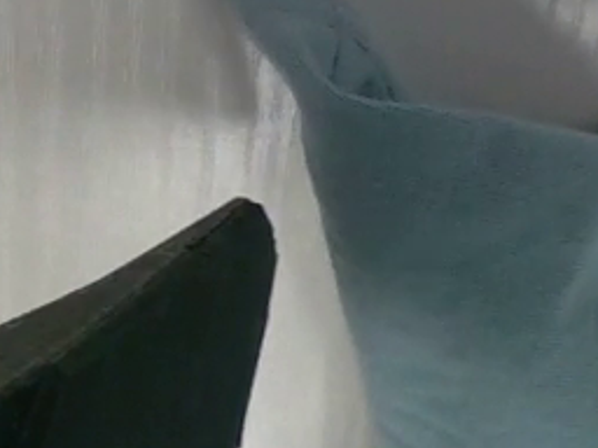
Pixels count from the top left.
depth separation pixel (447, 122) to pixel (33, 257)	3.5 cm.
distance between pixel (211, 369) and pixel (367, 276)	4.1 cm.
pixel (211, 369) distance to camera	12.5 cm.
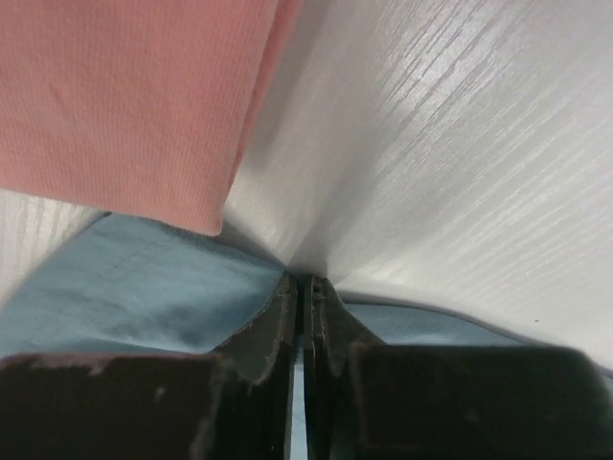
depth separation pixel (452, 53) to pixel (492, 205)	3.1 cm.
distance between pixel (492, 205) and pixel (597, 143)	2.9 cm.
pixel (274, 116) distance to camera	9.8 cm.
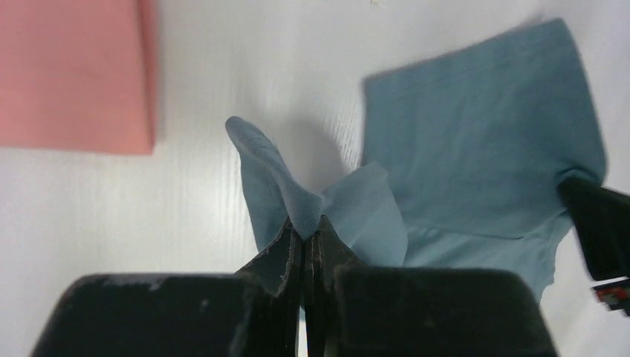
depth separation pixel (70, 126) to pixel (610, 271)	3.9 cm.
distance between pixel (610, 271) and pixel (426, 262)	13.3 cm.
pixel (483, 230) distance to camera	31.2 cm.
